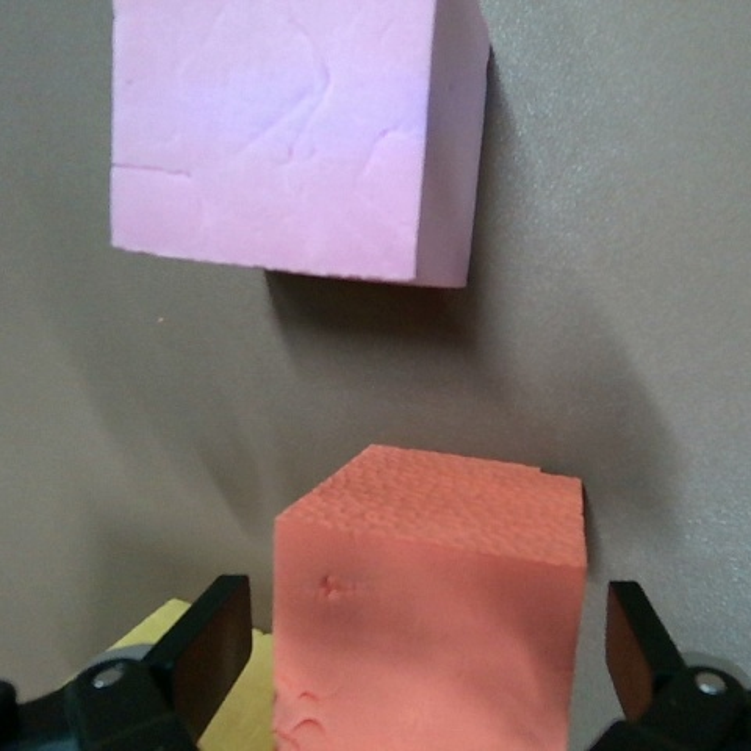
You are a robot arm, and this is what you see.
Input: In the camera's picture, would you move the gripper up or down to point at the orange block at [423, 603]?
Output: up
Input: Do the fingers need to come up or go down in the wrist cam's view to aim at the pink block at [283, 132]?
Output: up
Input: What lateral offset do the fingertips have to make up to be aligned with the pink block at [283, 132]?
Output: left 2.2 centimeters
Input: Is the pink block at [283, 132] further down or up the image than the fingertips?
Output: up
